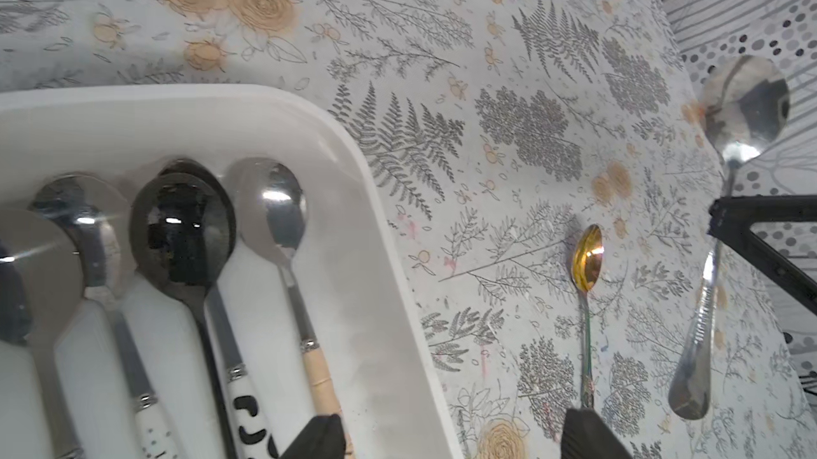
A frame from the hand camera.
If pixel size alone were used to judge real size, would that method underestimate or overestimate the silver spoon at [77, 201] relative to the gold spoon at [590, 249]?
overestimate
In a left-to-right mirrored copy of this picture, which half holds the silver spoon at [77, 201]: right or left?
right
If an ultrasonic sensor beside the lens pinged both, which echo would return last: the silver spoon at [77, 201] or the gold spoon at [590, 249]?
the gold spoon
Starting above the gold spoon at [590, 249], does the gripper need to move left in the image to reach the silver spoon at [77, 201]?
yes
